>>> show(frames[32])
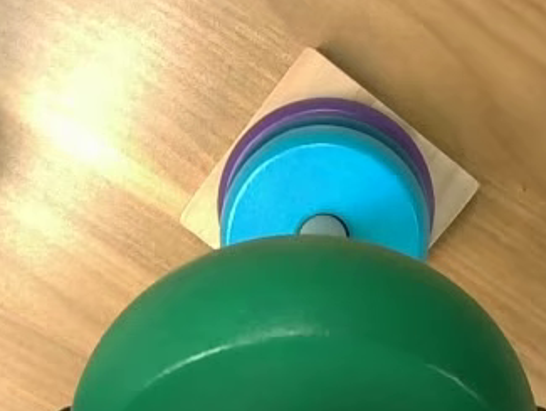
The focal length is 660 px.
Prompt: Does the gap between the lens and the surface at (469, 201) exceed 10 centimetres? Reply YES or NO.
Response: YES

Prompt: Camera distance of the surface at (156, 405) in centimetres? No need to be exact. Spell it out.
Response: eight centimetres

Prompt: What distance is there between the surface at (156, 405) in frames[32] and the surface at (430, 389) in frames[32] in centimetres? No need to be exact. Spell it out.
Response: three centimetres

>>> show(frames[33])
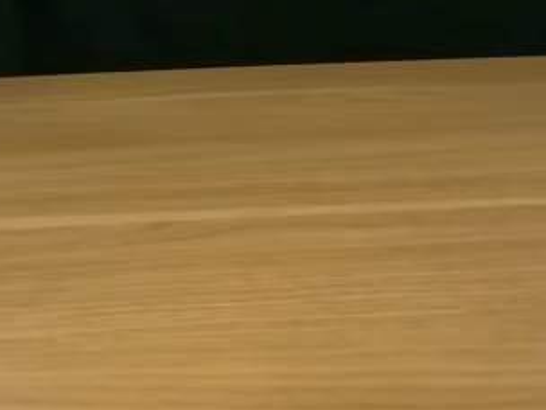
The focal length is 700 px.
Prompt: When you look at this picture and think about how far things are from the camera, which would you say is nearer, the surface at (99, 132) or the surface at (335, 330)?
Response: the surface at (335, 330)

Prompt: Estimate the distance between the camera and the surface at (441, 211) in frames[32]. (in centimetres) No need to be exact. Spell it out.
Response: twenty-four centimetres

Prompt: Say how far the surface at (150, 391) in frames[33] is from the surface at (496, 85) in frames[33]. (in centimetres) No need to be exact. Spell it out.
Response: forty-one centimetres

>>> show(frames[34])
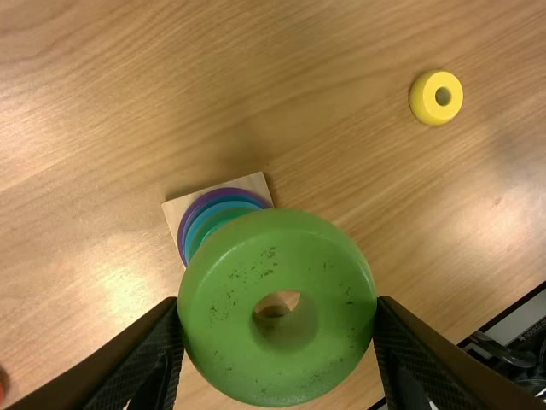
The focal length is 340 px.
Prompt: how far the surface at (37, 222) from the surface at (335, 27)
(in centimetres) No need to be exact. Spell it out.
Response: twenty-nine centimetres

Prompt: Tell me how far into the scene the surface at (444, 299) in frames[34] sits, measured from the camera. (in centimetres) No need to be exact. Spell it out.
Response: thirty-five centimetres

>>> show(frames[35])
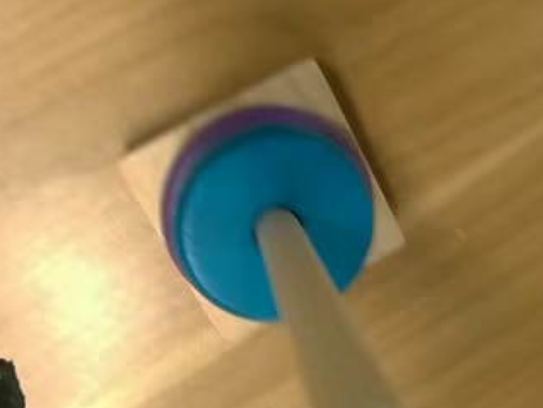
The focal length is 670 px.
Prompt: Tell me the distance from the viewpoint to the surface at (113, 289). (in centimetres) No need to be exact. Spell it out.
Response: twenty-eight centimetres

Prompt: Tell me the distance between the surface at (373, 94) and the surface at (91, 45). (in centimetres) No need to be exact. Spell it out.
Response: eleven centimetres

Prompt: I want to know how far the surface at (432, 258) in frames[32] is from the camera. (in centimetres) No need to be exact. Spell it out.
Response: twenty-seven centimetres

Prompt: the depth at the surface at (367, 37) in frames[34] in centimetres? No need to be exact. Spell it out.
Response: thirty centimetres

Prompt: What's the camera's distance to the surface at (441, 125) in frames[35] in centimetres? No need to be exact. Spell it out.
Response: twenty-eight centimetres

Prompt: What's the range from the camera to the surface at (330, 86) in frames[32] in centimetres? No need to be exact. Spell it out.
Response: twenty-four centimetres

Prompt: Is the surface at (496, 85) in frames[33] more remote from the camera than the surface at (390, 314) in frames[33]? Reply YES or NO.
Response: YES

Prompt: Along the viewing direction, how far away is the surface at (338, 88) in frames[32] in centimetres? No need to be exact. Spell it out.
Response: twenty-four centimetres

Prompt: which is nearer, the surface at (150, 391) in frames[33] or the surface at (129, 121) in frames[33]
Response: the surface at (150, 391) in frames[33]

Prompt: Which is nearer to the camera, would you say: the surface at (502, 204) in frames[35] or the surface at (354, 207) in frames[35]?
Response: the surface at (354, 207) in frames[35]

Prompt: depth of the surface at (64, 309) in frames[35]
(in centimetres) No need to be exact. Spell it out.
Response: twenty-eight centimetres

